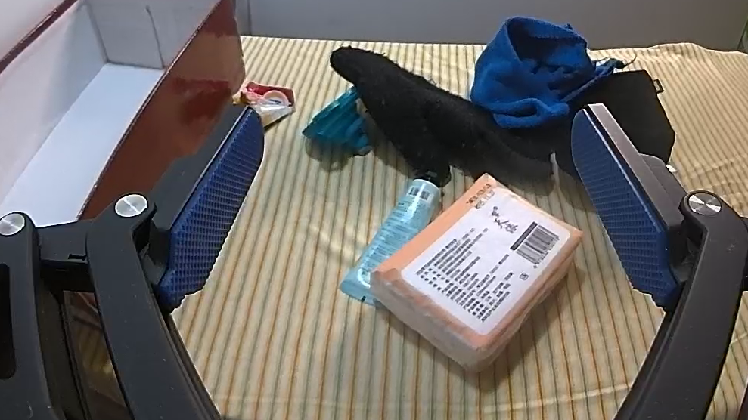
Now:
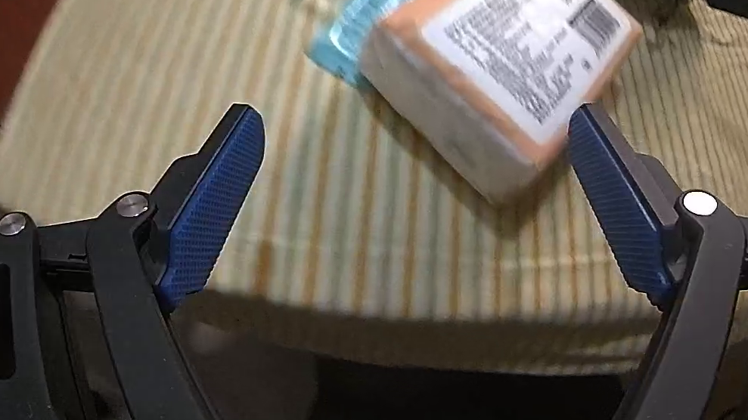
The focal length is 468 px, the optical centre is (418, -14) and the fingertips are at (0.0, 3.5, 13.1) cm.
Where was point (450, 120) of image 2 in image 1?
[427, 326]
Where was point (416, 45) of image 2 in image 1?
[398, 284]
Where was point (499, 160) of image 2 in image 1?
[459, 347]
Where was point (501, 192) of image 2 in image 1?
[473, 364]
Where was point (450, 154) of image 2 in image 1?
[437, 344]
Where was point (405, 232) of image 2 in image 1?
[412, 393]
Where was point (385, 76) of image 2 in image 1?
[388, 301]
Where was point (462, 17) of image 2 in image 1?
[429, 261]
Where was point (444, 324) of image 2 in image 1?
out of view
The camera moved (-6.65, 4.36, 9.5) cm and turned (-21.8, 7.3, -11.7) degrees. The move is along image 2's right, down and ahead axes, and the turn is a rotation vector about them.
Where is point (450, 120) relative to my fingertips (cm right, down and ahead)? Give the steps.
Same point in image 1: (427, 326)
Lens distortion: too large to triangulate
Estimated depth ≈ 16.7 cm
Right of the camera = (x − centre x) × depth ÷ focal length = (450 − 418) × 16.7 ÷ 468 = 1.1 cm
Down from the camera = (y − centre y) × depth ÷ focal length = (120 − (-14)) × 16.7 ÷ 468 = 4.8 cm
Offset = (right, down, depth) − fingertips = (1.1, 4.8, 16.7) − (0.0, 3.5, 13.1) = (1.1, 1.3, 3.6) cm
Between the fingers? no
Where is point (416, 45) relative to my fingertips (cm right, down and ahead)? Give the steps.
Same point in image 1: (398, 284)
Lens distortion: too large to triangulate
Estimated depth ≈ 16.9 cm
Right of the camera = (x − centre x) × depth ÷ focal length = (416 − 418) × 16.9 ÷ 468 = -0.1 cm
Down from the camera = (y − centre y) × depth ÷ focal length = (45 − (-14)) × 16.9 ÷ 468 = 2.1 cm
Offset = (right, down, depth) − fingertips = (-0.1, 2.1, 16.9) − (0.0, 3.5, 13.1) = (-0.1, -1.4, 3.8) cm
Between the fingers? no
